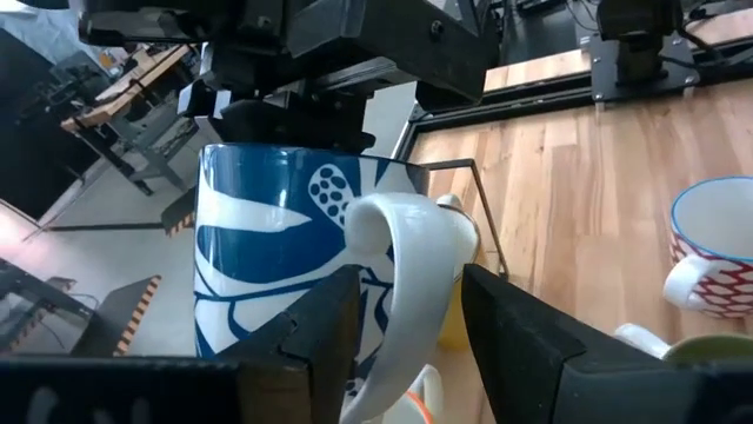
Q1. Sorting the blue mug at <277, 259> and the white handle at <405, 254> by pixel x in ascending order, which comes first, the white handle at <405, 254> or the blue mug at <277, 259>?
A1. The blue mug.

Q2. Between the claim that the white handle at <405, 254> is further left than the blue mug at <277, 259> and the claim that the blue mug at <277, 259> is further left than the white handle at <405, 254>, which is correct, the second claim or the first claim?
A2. The second claim.

